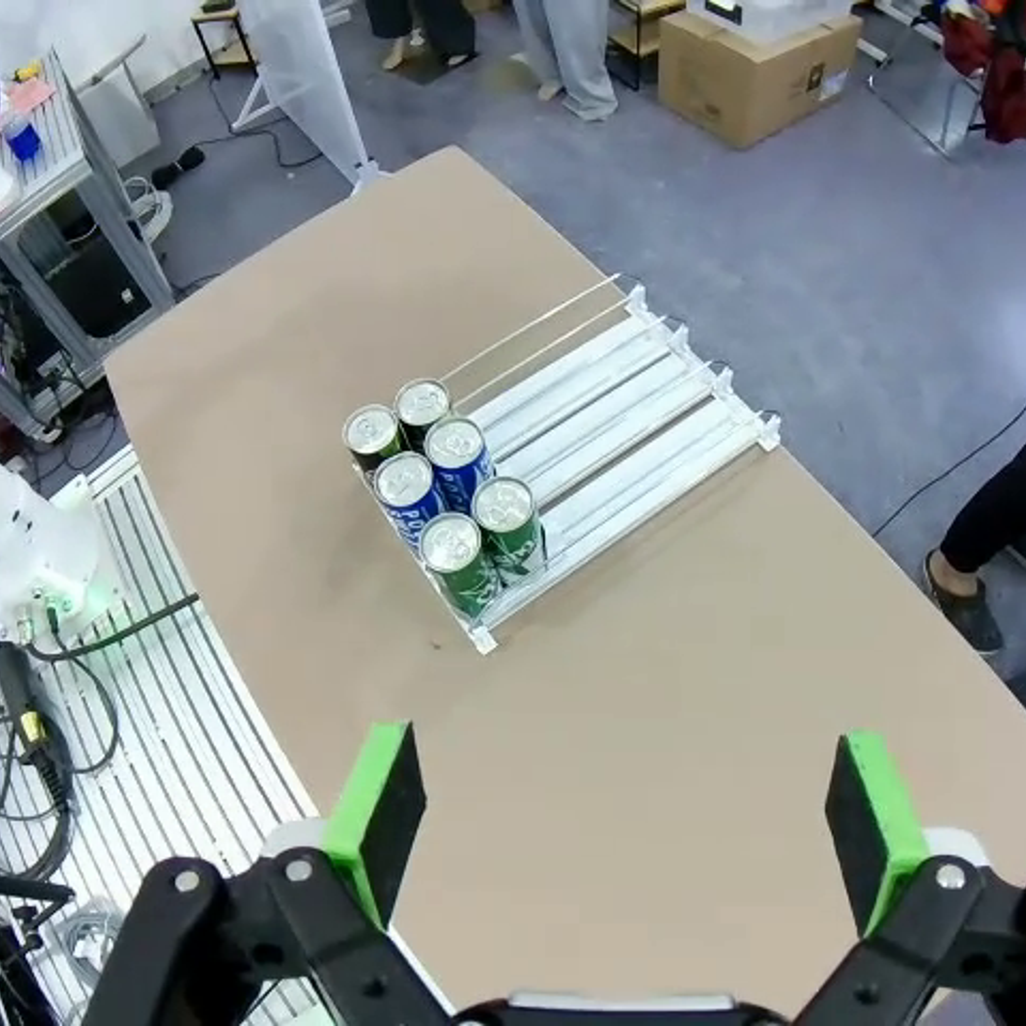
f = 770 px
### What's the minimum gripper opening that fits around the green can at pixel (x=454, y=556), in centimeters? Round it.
4 centimeters

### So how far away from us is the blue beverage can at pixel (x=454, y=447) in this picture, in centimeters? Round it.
64 centimeters

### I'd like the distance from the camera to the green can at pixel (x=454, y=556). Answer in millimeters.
606 millimeters

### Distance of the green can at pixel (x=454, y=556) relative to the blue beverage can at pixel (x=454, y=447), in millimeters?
99 millimeters

